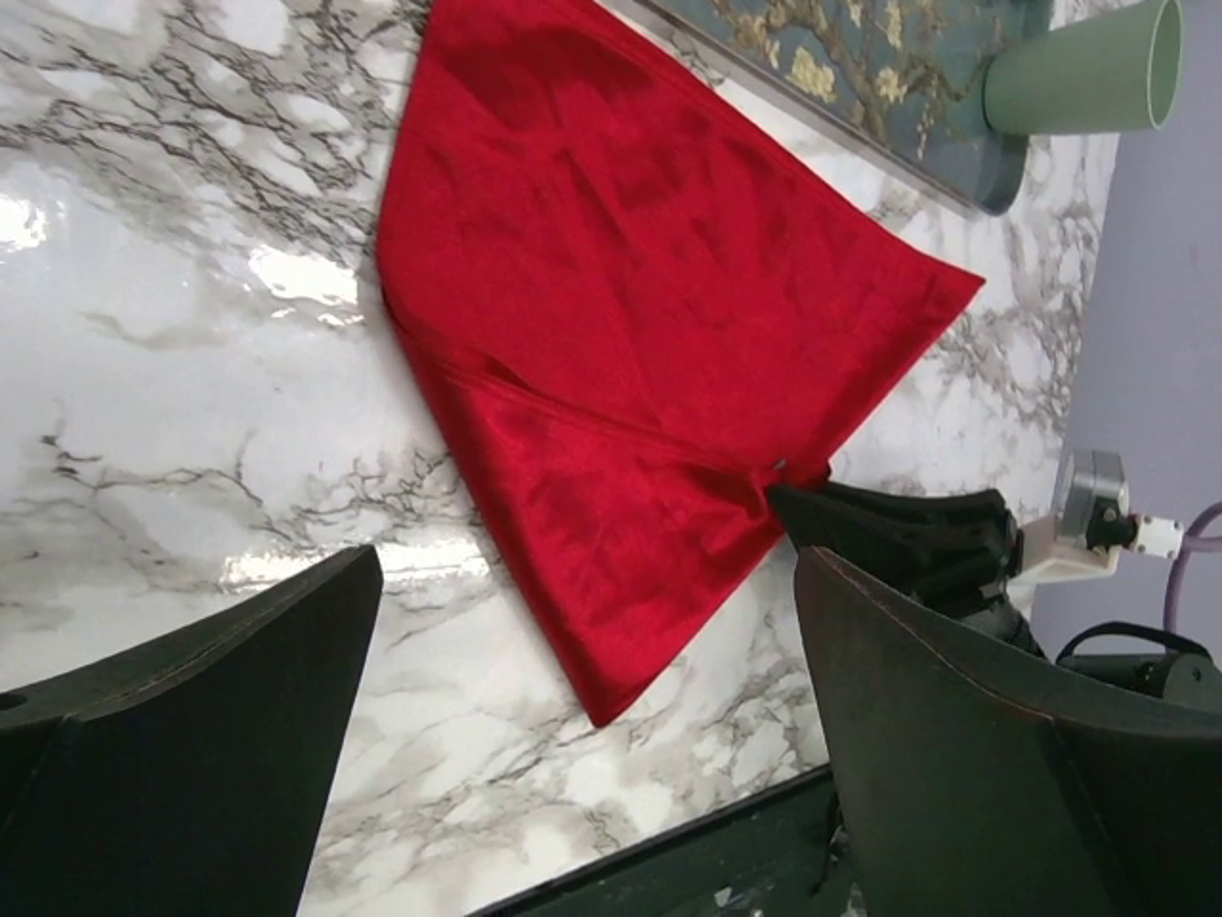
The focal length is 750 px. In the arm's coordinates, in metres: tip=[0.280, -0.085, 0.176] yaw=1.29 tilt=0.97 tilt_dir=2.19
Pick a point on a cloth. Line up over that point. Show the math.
Cloth: pixel (652, 323)
Spot straight below the gripper: (301, 464)
Gap right in the picture ≈ 0.171 m
Gap up in the picture ≈ 0.050 m
Picture right, in the arm's axes = (cos(yaw), sin(yaw)) = (cos(1.29), sin(1.29)) = (0.277, 0.961)
Picture up, in the arm's axes = (-sin(yaw), cos(yaw)) = (-0.961, 0.277)
Move = gap right * picture right + gap up * picture up = 0.171 * (0.277, 0.961) + 0.050 * (-0.961, 0.277) = (-0.001, 0.178) m
Goal = tip + move = (0.280, -0.085) + (-0.001, 0.178) = (0.279, 0.093) m
Distance to move = sqrt((-0.001)^2 + 0.178^2) = 0.178 m
Lined up before the move (within 0.02 m)? 0.178 >= 0.02, so no
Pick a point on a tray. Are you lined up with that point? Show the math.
Tray: pixel (888, 67)
Spot straight below the gripper: (301, 464)
Gap right in the picture ≈ 0.361 m
Gap up in the picture ≈ 0.207 m
Picture right, in the arm's axes = (cos(yaw), sin(yaw)) = (cos(1.29), sin(1.29)) = (0.277, 0.961)
Picture up, in the arm's axes = (-sin(yaw), cos(yaw)) = (-0.961, 0.277)
Move = gap right * picture right + gap up * picture up = 0.361 * (0.277, 0.961) + 0.207 * (-0.961, 0.277) = (-0.099, 0.404) m
Goal = tip + move = (0.280, -0.085) + (-0.099, 0.404) = (0.181, 0.319) m
Distance to move = sqrt((-0.099)^2 + 0.404^2) = 0.416 m
Lined up (within 0.02 m)? 0.416 >= 0.02, so no
